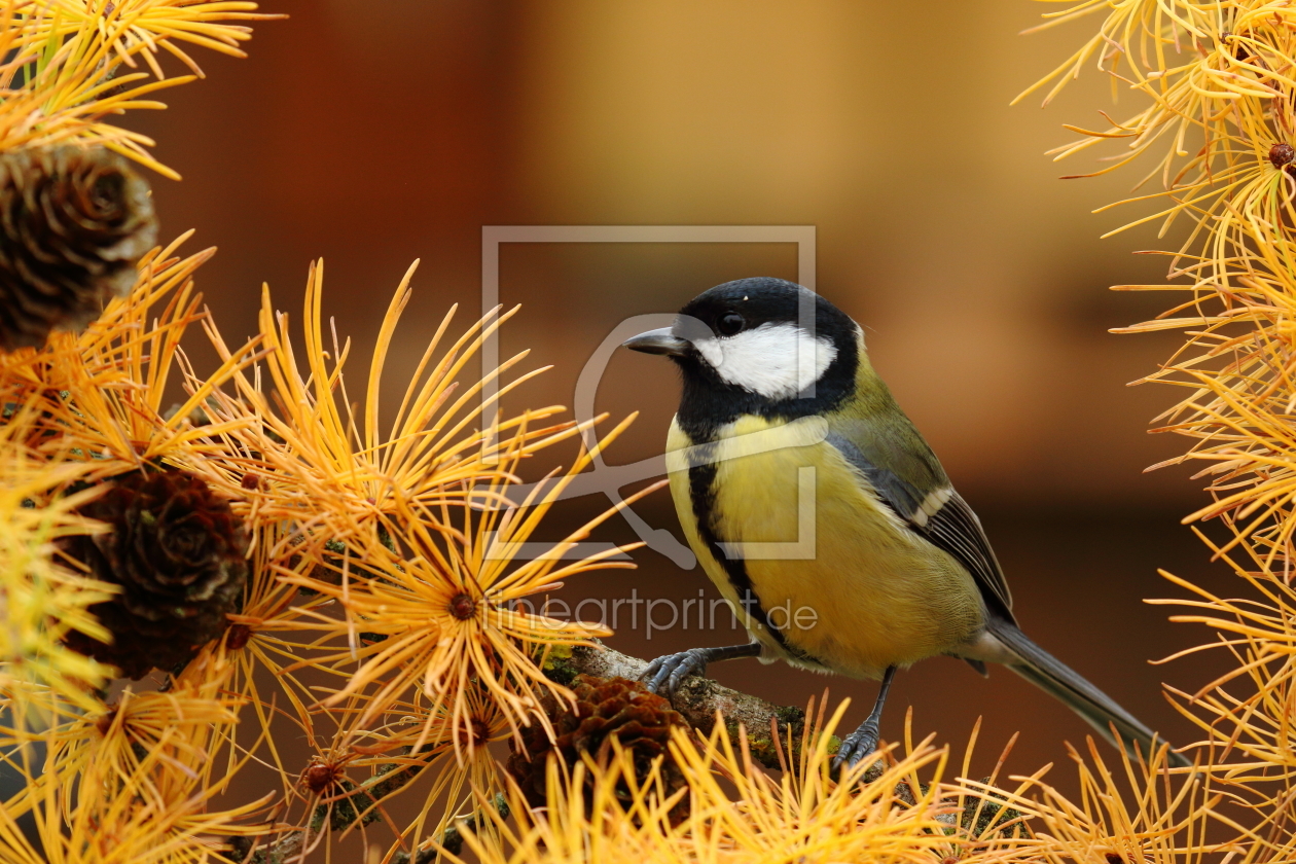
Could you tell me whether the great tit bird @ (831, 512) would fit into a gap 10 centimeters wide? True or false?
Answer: True.
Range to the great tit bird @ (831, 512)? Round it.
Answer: 26 centimeters.
